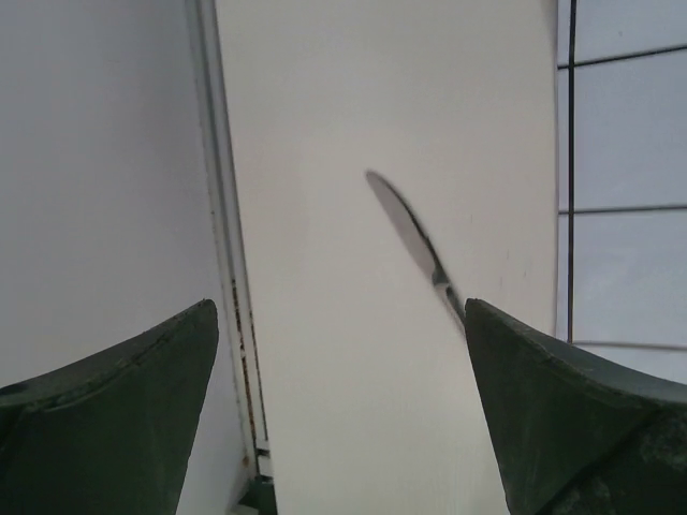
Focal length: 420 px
point (x=607, y=101) or point (x=369, y=160) nearer to camera
Answer in a sentence. Point (x=607, y=101) is closest.
how far away is point (x=541, y=269) from the camera in this shot
Tell me briefly. Around 26.0 centimetres.
Estimate the distance from the camera to point (x=117, y=407). Answer in a sentence. I'd say 8.4 centimetres.
What is the Euclidean distance between point (x=607, y=101) and point (x=117, y=407)? Tell me briefly. About 26.8 centimetres apart.
Farther one, point (x=187, y=439) or point (x=74, y=383)? Tell me briefly. Probably point (x=187, y=439).
